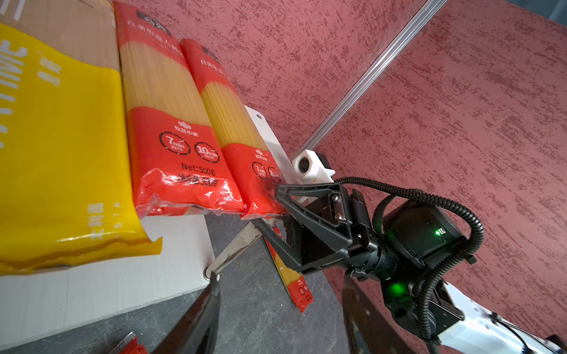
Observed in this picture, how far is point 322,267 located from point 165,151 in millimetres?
176

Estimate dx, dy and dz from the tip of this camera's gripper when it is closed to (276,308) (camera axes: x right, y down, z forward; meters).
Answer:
(-0.014, 0.292, 0.455)

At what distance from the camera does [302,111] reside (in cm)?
73.8

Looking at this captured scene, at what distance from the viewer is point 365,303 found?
0.246 ft

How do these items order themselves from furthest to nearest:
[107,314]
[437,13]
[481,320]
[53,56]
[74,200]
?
[437,13] → [107,314] → [481,320] → [53,56] → [74,200]

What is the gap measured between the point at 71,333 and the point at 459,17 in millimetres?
1163

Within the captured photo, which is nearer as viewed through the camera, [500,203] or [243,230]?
[243,230]

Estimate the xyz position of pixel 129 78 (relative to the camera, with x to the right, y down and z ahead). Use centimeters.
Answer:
(-12.4, -7.4, 16.2)

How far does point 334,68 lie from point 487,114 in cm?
46.0

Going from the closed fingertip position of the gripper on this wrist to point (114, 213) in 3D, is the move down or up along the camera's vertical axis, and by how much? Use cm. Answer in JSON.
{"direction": "up", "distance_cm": 3.3}

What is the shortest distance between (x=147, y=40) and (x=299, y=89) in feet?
1.617

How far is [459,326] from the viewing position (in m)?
0.229

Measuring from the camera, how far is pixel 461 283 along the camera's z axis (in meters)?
0.589

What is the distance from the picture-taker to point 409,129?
2.266 feet

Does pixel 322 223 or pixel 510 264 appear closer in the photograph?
pixel 322 223

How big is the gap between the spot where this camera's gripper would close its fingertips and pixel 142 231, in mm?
78

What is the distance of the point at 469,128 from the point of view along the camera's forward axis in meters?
0.597

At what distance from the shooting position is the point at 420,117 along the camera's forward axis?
0.673 metres

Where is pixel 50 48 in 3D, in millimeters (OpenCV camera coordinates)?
(-156, -81, 134)

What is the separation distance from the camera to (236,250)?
377 millimetres

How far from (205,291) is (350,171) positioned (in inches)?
31.16

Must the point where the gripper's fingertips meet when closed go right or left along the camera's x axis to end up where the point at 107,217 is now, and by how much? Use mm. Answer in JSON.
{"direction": "left", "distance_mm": 83}

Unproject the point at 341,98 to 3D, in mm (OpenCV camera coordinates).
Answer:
(240, -290, 802)

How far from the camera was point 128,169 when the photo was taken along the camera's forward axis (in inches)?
4.68

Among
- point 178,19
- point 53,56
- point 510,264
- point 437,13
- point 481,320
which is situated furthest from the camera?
point 437,13

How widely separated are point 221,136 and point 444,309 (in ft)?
1.020

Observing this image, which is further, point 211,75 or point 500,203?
point 500,203
